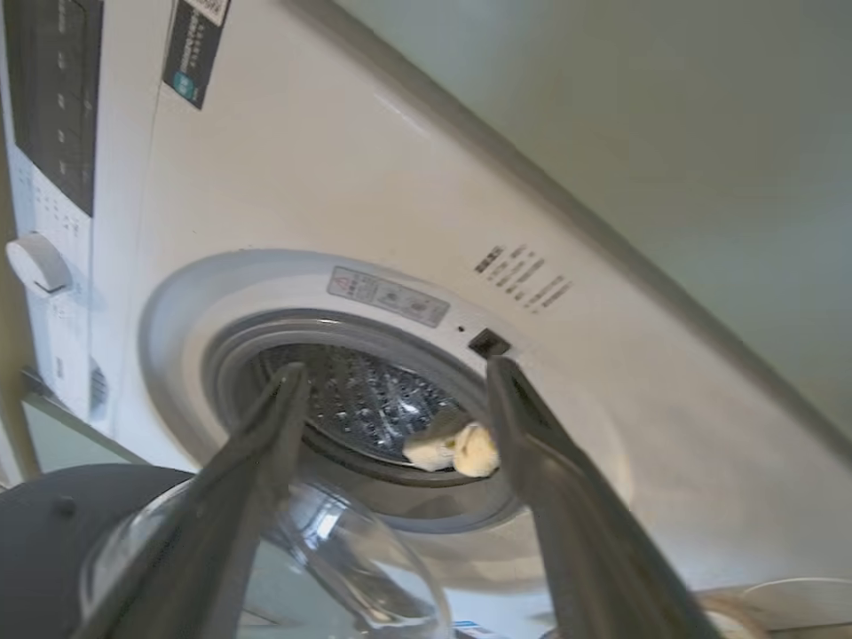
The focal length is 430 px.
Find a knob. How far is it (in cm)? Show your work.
Location: (36, 263)
Endpoints: (20, 237), (57, 294)
Size in pixels = sqrt((57 - 20)**2 + (294 - 237)**2) = 68 px
True size ~ 4.9 cm
Depth = focal length * true size / size in pixels = 430 * 4.9 / 68 = 31.0 cm
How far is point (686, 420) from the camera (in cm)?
26.9
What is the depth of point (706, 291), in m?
0.212
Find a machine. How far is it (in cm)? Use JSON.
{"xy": [273, 220], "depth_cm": 24.8}
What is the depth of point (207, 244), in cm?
27.4
